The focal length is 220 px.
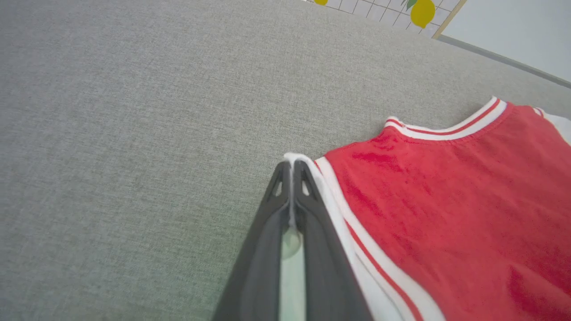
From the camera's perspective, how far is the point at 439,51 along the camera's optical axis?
27.2 centimetres

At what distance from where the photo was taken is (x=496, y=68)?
0.28 meters

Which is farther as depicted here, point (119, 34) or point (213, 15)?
point (213, 15)

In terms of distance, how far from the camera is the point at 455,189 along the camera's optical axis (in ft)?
0.53

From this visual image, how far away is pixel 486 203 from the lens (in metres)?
0.16

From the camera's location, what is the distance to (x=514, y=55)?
2.977ft

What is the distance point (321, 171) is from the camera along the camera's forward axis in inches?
5.89

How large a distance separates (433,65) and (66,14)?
1.292ft

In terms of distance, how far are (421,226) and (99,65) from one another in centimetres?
27.5

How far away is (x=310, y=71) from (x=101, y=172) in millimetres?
180

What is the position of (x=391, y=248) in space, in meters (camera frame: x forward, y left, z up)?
(0.136, -0.068, -0.062)

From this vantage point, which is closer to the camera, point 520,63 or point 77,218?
point 77,218

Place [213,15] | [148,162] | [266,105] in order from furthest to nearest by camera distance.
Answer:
[213,15]
[266,105]
[148,162]

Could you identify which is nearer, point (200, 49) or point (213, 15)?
point (200, 49)

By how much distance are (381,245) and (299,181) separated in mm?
88

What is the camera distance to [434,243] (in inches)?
5.53

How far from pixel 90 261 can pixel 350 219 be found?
0.15 m

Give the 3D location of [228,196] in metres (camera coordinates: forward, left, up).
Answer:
(0.139, 0.036, -0.029)

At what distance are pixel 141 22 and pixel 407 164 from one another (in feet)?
0.89

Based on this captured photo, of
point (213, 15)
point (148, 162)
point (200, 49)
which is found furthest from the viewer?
point (213, 15)

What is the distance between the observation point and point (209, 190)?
0.14 meters

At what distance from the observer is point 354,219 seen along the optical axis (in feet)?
0.46

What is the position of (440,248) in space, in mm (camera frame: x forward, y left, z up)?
(139, -103, -64)
